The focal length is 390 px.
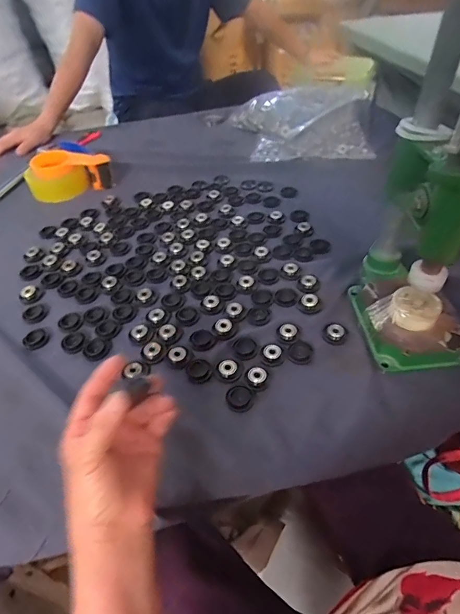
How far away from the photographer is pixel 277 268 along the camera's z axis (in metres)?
0.601

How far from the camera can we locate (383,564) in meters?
0.472

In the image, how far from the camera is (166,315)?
54.6 centimetres

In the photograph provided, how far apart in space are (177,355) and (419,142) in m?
0.370

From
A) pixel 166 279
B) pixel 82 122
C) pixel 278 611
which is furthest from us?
pixel 82 122

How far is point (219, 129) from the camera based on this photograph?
984mm

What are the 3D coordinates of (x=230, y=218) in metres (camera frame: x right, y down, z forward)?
(0.000, -0.162, 0.709)

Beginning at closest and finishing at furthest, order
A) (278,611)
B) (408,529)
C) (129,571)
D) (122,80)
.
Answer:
(129,571)
(278,611)
(408,529)
(122,80)

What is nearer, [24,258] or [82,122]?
[24,258]

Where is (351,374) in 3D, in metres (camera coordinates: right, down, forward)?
(0.147, 0.081, 0.468)

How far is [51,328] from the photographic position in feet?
1.766

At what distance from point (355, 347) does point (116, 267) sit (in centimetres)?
38.1

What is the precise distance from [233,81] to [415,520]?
4.225 feet

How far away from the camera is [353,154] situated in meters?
0.815

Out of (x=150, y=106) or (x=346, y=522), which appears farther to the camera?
(x=150, y=106)

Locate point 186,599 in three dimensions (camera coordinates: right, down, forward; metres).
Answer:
(-0.043, 0.289, 0.384)

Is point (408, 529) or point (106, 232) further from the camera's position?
point (106, 232)

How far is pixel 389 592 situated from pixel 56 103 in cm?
114.5

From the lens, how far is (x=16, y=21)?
2.005 m

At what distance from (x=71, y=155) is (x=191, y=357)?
525mm

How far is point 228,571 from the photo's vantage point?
0.423 m

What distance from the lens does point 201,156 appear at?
90.5cm

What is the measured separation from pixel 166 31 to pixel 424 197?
1.144m
